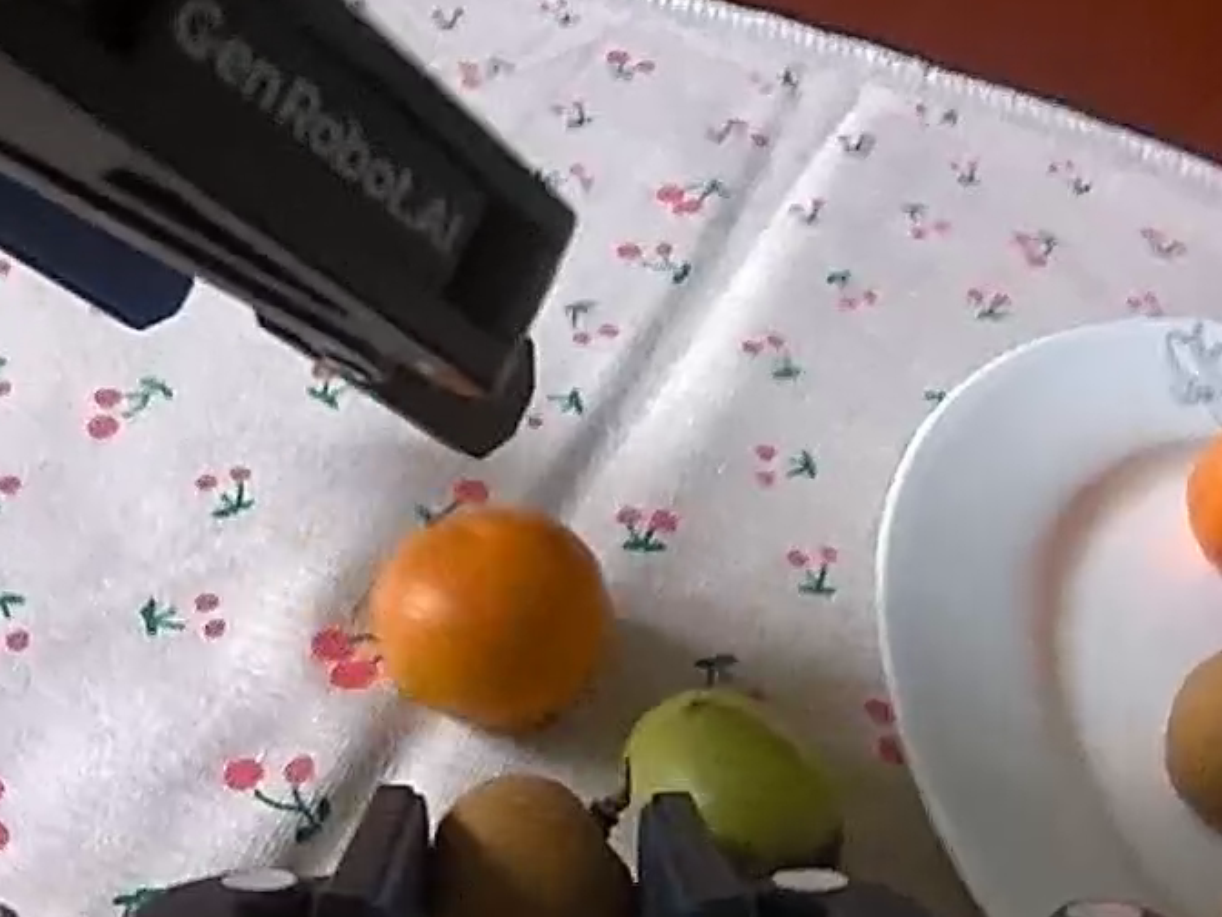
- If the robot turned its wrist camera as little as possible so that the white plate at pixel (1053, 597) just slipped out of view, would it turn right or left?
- left
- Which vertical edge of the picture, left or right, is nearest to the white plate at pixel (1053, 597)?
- right
